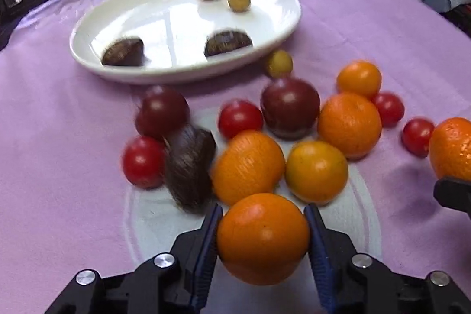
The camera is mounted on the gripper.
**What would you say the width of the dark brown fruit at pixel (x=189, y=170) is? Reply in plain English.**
I'd say 1.0 inches.

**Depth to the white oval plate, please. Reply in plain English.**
That's 9.0 inches.

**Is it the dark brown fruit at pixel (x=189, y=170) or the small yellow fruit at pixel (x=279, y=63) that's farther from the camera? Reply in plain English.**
My answer is the small yellow fruit.

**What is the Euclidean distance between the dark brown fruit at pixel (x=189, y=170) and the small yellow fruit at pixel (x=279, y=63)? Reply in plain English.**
They're about 5.1 inches apart.

